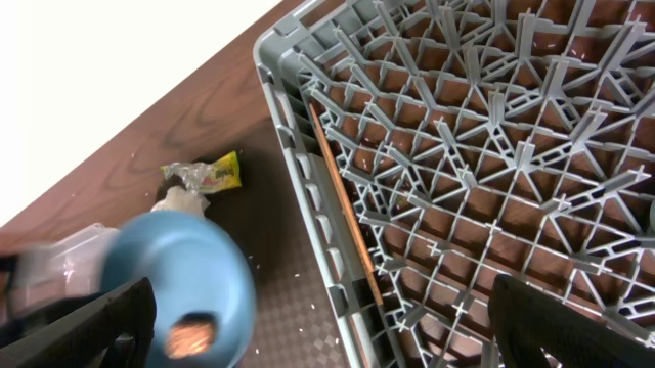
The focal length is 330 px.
After turning this image 90 degrees to the right, is the light-blue cup located at (174, 248) in the top or bottom half? Format: JSON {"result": "top"}
To keep the thin wooden stick located at (342, 194) from colliding with the light-blue cup located at (174, 248), which sideways direction in the image should it not be moved, left or right? Format: JSON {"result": "left"}
